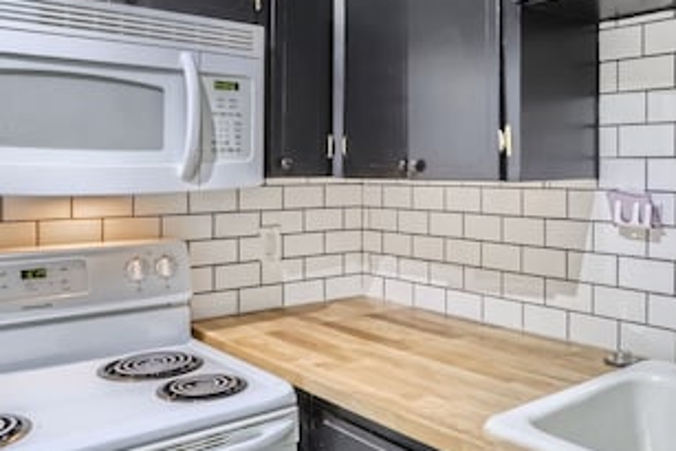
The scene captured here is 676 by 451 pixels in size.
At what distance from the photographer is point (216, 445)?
5.23 ft

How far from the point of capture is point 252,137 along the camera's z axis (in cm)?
193

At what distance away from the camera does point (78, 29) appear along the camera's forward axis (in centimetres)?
171

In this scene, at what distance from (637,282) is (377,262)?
1.08 meters

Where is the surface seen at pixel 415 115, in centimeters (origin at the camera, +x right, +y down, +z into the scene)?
(21, -29, 186)

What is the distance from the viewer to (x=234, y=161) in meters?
1.91

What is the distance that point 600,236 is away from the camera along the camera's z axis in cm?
177

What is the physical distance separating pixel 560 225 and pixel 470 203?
0.35m

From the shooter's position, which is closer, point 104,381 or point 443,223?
point 104,381

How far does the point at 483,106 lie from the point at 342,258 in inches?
42.6

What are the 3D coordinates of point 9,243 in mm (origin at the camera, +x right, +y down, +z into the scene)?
(-818, 35, 2004)

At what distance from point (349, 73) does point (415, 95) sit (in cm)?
32

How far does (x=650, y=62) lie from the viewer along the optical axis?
1.62m

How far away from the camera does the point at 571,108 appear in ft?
5.56

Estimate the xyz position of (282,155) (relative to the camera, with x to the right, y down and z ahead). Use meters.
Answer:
(-0.15, -0.20, 2.08)

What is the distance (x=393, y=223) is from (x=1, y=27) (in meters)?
1.33

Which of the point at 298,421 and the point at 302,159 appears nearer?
the point at 298,421

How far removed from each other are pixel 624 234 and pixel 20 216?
1.55 meters

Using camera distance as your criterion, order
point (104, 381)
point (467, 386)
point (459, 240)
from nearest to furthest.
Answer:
1. point (467, 386)
2. point (104, 381)
3. point (459, 240)

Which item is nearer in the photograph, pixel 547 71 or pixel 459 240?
pixel 547 71

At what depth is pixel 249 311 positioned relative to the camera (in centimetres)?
241

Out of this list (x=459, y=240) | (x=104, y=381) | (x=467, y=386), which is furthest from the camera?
(x=459, y=240)

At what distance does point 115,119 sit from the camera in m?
1.77
